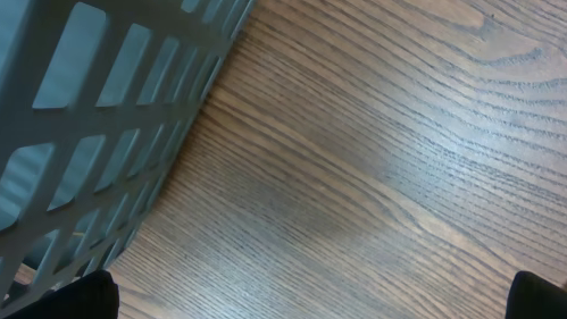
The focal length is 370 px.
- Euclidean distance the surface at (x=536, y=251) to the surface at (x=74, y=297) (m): 0.26
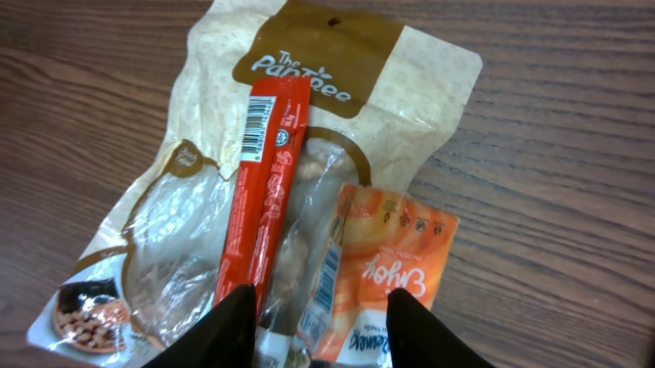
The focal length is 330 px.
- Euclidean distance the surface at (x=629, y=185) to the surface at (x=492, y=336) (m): 0.10
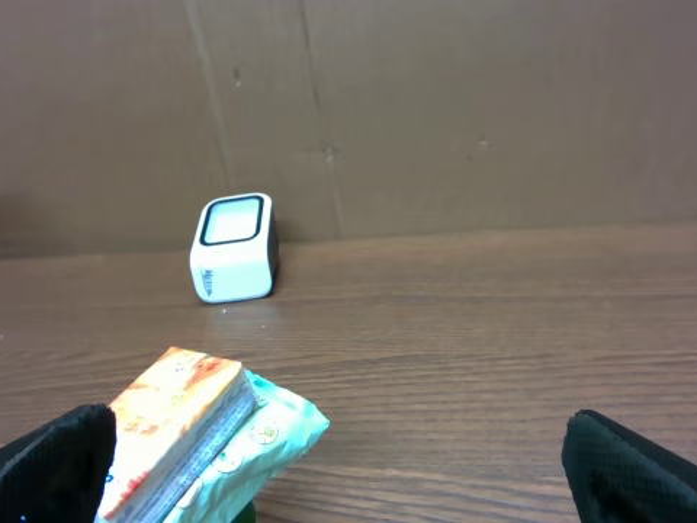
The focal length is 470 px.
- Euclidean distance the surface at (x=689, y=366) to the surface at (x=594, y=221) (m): 0.27
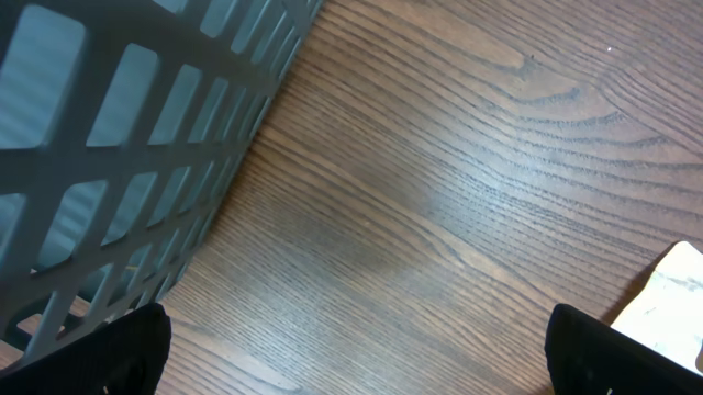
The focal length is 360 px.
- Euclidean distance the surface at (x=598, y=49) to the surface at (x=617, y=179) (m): 0.08
